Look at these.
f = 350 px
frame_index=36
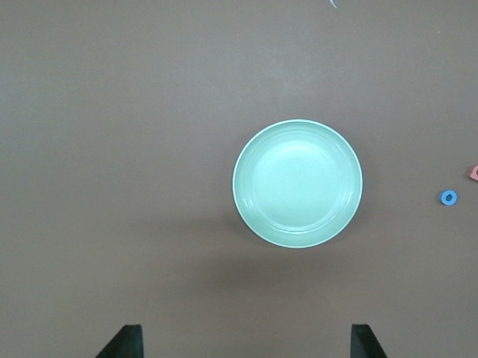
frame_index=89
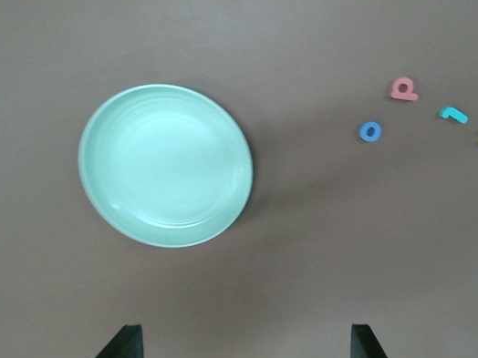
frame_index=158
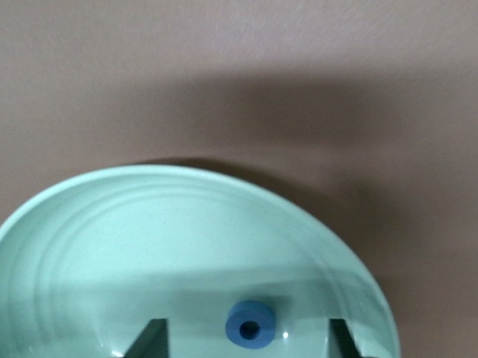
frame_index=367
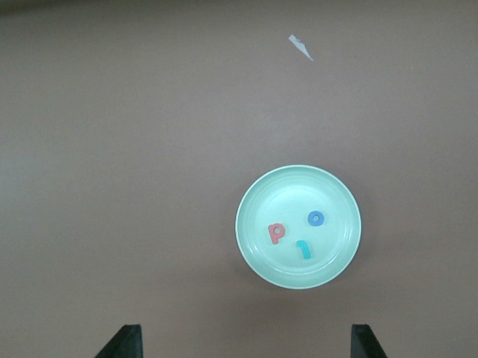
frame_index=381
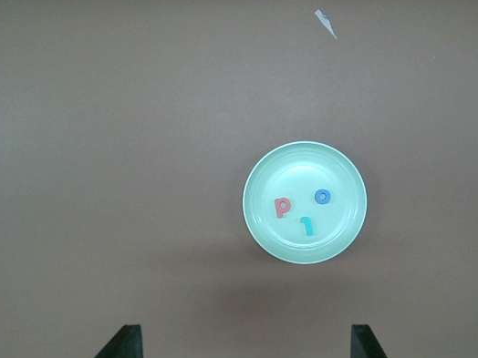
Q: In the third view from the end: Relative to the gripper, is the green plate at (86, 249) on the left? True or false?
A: True.
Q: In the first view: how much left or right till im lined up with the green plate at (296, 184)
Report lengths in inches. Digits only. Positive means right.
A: 2.0
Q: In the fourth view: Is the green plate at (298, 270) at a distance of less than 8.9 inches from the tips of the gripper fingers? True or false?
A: False.
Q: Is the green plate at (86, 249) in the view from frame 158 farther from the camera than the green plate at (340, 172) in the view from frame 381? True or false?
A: False.
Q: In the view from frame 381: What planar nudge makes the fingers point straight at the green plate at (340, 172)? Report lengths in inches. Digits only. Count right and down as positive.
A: (4.9, -2.7)
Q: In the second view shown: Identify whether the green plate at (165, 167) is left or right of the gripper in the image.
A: left
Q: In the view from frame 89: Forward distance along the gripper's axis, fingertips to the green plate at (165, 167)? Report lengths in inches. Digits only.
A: 10.9
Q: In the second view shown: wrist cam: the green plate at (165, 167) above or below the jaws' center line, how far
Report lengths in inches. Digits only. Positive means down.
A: -3.0
